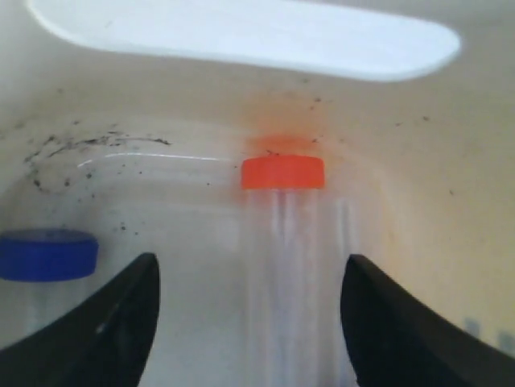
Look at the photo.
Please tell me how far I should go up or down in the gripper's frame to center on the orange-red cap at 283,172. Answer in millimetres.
Up: 23 millimetres.

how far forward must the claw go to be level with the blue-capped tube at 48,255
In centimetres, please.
1.3 centimetres.

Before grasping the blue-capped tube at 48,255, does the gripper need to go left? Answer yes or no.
Yes.

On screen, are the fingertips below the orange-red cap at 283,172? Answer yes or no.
Yes.

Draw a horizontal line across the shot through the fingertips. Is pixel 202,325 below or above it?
Below.

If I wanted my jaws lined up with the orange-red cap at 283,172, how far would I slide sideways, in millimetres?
Right: 11 millimetres.

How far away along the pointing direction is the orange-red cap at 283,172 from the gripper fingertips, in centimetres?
3.4 centimetres.

